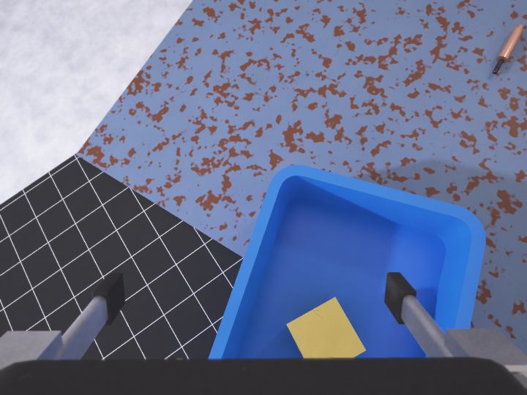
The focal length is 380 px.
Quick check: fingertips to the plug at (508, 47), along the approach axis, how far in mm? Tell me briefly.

Estimated 178 mm.

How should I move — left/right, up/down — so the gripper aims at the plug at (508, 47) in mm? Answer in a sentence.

Slide 203 mm right and 117 mm up.

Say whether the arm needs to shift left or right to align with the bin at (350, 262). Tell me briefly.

Hmm, right.

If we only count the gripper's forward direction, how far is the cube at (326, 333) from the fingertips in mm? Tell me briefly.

The cube at (326, 333): 61 mm.

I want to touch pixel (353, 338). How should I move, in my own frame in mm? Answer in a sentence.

Move the gripper 58 mm right, 64 mm down and 58 mm forward.

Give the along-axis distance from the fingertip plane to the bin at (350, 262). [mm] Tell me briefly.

Looks like 112 mm.

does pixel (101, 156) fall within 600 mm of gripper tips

yes

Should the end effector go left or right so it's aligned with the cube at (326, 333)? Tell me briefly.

Right, I think.

